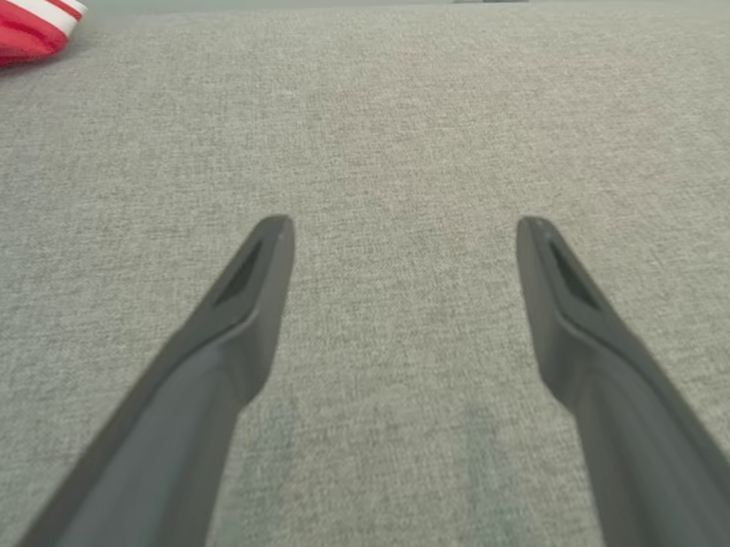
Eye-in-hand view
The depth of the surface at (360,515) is 4.6 inches.
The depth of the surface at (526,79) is 8.8 inches.
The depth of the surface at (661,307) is 5.8 inches.
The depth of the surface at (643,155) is 7.5 inches.
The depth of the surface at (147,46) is 9.4 inches.
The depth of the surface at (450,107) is 8.2 inches.
